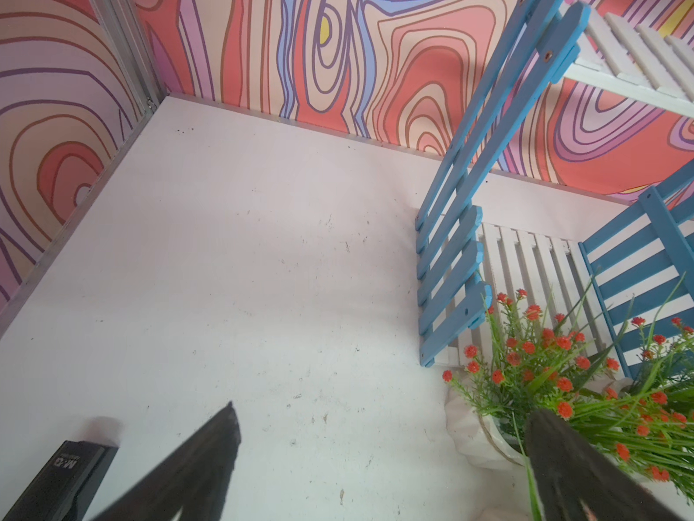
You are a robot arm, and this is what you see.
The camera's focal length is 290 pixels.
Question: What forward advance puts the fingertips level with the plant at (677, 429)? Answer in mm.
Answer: 78 millimetres

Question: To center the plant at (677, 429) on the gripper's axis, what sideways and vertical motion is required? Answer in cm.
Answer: 22.1 centimetres to the right, then 11.6 centimetres down

